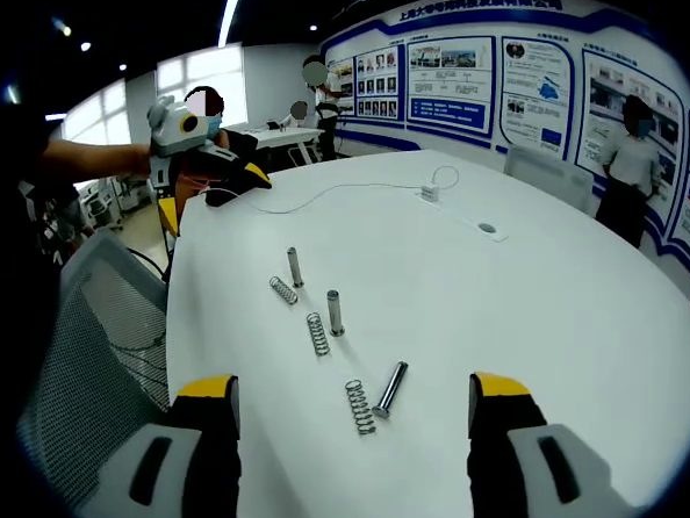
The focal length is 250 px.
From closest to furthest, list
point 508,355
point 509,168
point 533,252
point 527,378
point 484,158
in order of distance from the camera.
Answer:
point 527,378 < point 508,355 < point 533,252 < point 509,168 < point 484,158

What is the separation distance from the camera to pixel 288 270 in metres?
0.364

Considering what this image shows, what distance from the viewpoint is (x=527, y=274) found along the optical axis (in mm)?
324

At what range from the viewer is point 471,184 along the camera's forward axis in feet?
2.281

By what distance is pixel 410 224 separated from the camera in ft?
1.528

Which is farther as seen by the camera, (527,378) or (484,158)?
(484,158)

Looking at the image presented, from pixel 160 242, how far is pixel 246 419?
2854 millimetres

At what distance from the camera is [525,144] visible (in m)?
1.496

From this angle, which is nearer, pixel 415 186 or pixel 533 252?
pixel 533 252

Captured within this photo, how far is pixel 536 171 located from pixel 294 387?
110.4cm

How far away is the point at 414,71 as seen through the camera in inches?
85.57

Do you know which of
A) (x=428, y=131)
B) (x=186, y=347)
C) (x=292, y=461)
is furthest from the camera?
(x=428, y=131)

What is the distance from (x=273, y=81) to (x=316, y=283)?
4.846 m

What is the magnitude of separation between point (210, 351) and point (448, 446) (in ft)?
0.876

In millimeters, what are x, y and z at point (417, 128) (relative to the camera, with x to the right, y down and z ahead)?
(857, -1579, 2562)

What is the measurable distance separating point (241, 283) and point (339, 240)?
0.182m

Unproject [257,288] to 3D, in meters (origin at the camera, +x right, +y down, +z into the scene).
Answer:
(-0.125, 0.042, 0.332)

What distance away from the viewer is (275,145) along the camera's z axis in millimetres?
2046

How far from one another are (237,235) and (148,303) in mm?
230

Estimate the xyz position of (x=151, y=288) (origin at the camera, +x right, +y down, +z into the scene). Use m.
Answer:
(-0.323, 0.047, 0.313)

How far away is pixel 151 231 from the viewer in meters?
2.464

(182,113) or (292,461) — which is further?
(182,113)

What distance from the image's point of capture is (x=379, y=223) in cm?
47.4
